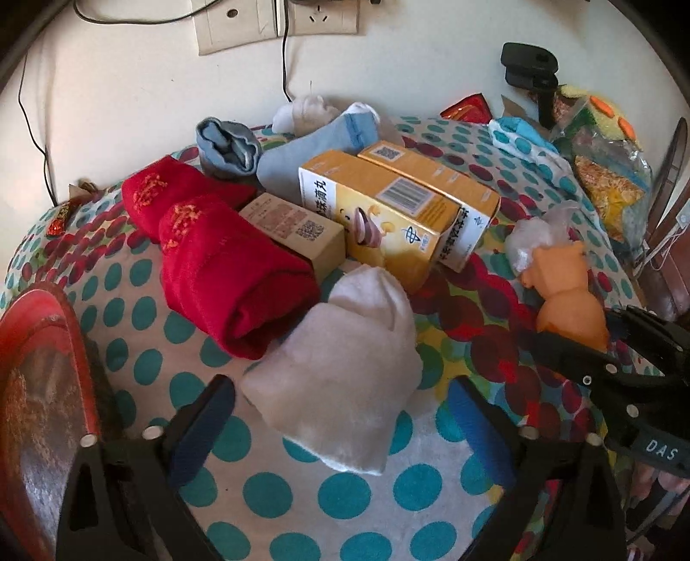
- From this vantage point, how far off is pixel [484, 331]? Use inches.
- Roughly 5.5 in from the viewpoint.
- Who is nearer to the camera, pixel [297, 146] or pixel [177, 115]?
- That would be pixel [297, 146].
- Is the distance from the camera to pixel [304, 107] greater than the distance to pixel [556, 238]? Return a boolean.
- true
- I'd like the distance from the camera to pixel [291, 196]. Use inches.
- 7.1 in or so.
- What's the z-distance of pixel [267, 159] from the camera? Use inches.
- Estimated at 6.7 in.
- Using depth, how far is pixel [267, 159] from pixel [484, 331]? Use inches.
- Just about 7.3 in.
